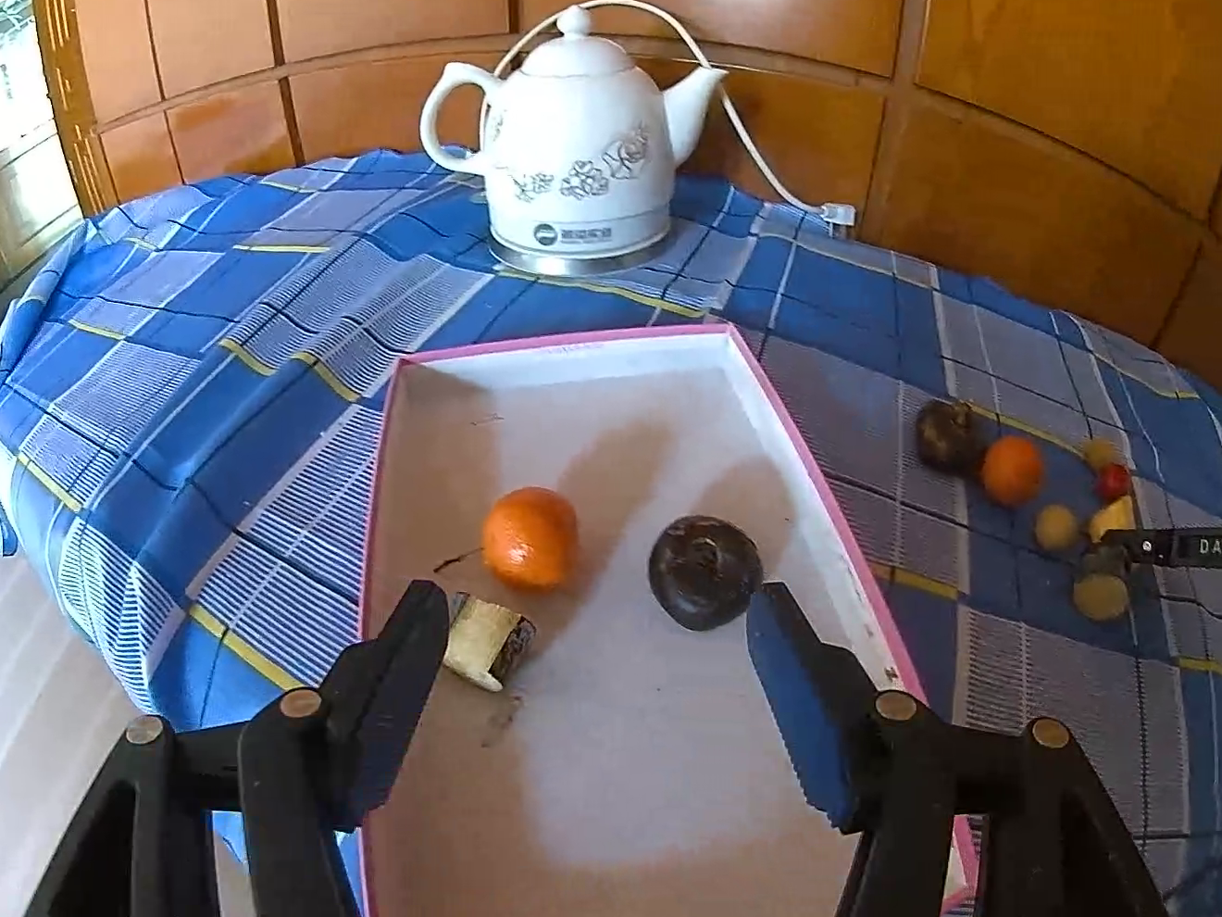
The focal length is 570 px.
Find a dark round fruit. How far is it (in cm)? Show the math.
Location: (704, 569)
Edge pixels: (664, 610), (742, 532)
Apparent span = sqrt((742 - 664)^2 + (610 - 532)^2) = 110 px
True span ≈ 4.2 cm
Depth = focal length * true span / apparent span = 570 * 4.2 / 110 = 21.8 cm
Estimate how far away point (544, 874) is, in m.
0.148
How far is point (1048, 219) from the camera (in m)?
0.395
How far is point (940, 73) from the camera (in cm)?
36.0
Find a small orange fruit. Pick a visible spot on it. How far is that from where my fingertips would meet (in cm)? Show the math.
Where the fingertips would meet: at (594, 588), depth ≈ 13.1 cm
Small orange fruit: at (530, 531), depth ≈ 20.4 cm
Forward = object depth - fingertip depth = 20.4 - 13.1 = 7.3 cm
Right of the fingertips ≈ -2.3 cm
Down from the fingertips ≈ -0.2 cm
Distance = sqrt(forward^2 + right^2 + down^2) = sqrt(7.3^2 + (-2.3)^2 + (-0.2)^2) = 7.7 cm
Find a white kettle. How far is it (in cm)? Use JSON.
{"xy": [581, 142], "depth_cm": 34.8}
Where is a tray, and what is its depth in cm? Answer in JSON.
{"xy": [607, 823], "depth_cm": 16.1}
